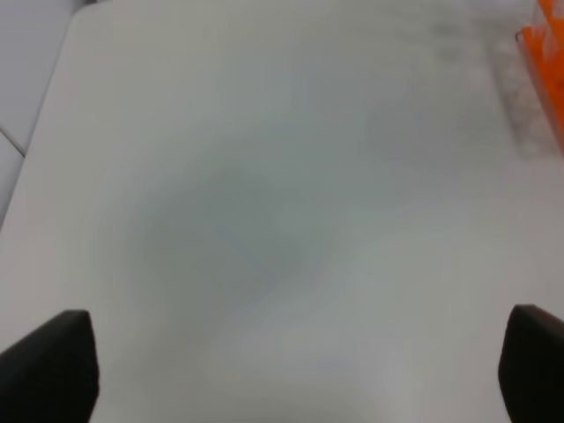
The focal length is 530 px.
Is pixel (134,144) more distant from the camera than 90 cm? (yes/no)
No
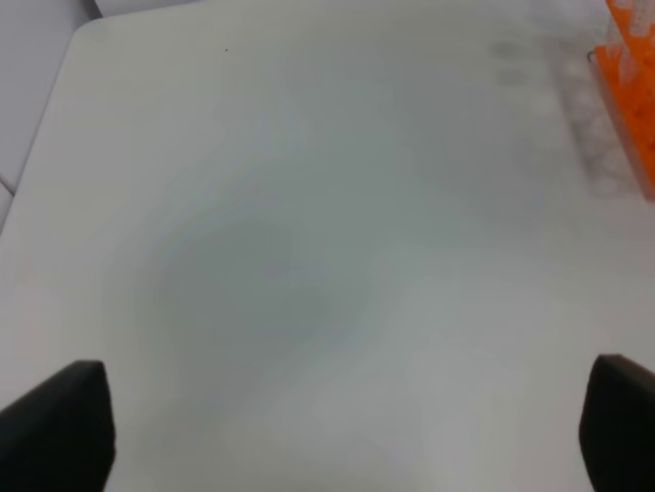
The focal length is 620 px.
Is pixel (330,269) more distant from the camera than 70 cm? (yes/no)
No
